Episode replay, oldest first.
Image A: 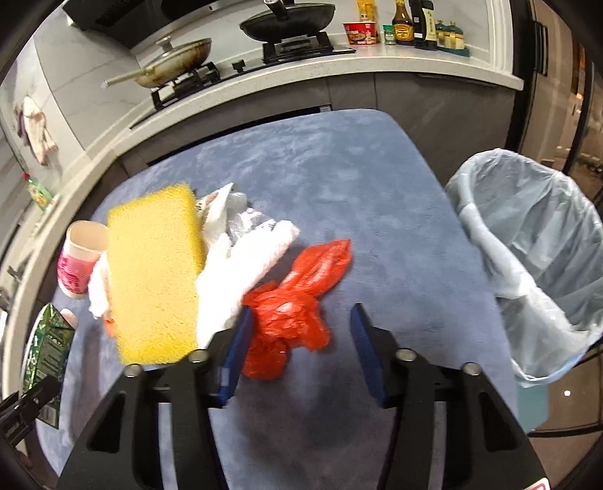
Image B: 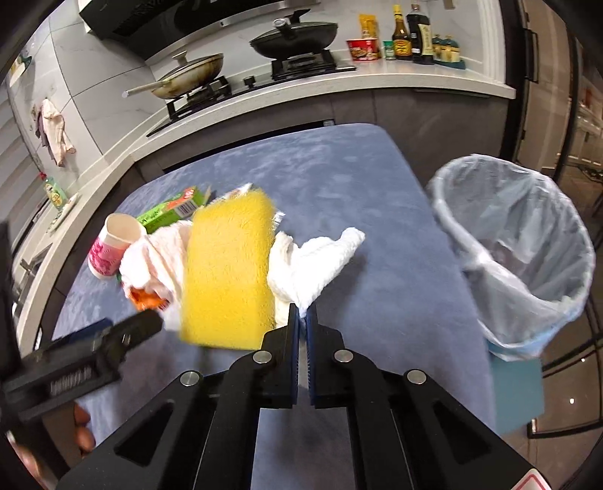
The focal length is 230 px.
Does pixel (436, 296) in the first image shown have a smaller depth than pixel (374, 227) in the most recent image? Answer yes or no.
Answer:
Yes.
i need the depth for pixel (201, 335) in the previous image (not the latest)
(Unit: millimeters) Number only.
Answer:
109
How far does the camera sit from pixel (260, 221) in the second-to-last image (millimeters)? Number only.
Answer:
195
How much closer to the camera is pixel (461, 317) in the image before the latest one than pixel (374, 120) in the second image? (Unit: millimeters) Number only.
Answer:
442
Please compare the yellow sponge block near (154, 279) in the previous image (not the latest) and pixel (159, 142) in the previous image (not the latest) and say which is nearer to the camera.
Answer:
yellow sponge block near (154, 279) in the previous image (not the latest)
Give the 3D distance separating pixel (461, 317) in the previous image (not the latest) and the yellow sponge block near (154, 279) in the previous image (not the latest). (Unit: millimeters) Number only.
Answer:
201
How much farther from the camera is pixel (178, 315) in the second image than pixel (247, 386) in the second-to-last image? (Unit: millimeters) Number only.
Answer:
74
